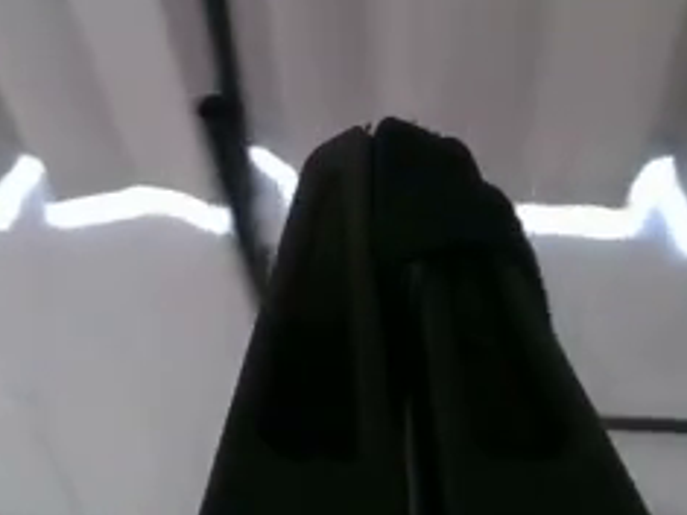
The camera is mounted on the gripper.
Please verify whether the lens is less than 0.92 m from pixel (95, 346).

No

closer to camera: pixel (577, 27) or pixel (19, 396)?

pixel (577, 27)

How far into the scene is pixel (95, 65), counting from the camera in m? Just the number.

1.28

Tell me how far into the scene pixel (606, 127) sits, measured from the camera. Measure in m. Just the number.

1.29

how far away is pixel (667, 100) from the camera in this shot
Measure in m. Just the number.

1.24

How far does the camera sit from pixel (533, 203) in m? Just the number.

1.42

